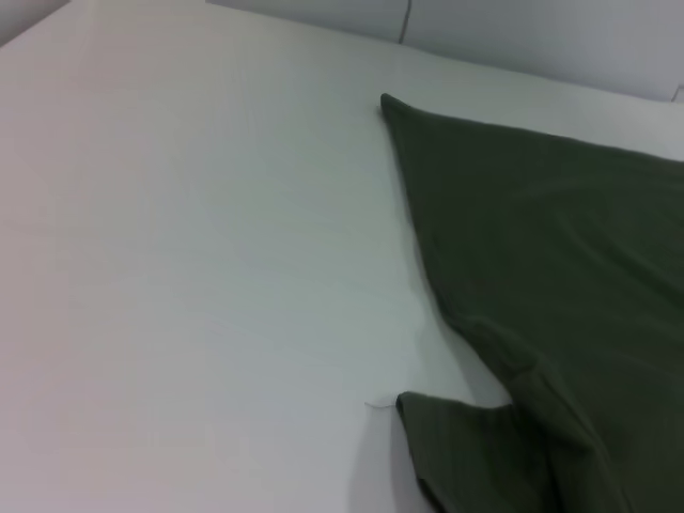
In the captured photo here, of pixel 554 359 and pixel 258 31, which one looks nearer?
pixel 554 359

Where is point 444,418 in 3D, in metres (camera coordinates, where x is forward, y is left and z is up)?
(0.268, -0.045, -0.065)

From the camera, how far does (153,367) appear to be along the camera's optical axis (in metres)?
0.26

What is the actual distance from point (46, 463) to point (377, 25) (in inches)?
28.90

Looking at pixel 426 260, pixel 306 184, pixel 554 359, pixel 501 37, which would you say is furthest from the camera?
pixel 501 37

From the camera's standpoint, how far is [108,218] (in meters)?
0.35

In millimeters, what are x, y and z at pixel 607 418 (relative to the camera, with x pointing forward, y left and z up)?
(289, -120, -69)

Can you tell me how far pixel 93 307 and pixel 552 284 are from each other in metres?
0.25

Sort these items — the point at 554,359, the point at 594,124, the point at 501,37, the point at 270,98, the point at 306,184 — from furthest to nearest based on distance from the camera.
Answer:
1. the point at 501,37
2. the point at 594,124
3. the point at 270,98
4. the point at 306,184
5. the point at 554,359

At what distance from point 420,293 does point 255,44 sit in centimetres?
45.4

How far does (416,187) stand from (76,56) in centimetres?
31.1

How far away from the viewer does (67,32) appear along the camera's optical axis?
59.8cm

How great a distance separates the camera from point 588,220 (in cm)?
47.7

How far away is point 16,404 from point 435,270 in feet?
0.73

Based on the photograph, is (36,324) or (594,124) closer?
(36,324)

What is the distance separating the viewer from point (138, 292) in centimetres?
29.8

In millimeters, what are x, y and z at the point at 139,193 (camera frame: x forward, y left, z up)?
(376, 112, 39)

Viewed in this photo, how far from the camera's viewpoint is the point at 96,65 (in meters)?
0.54

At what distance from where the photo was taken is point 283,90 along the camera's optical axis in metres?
0.59

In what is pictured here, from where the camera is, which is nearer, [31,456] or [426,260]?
[31,456]

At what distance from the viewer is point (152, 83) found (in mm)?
532

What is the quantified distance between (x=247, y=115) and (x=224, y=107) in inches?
0.84

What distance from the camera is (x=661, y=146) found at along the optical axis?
686 millimetres
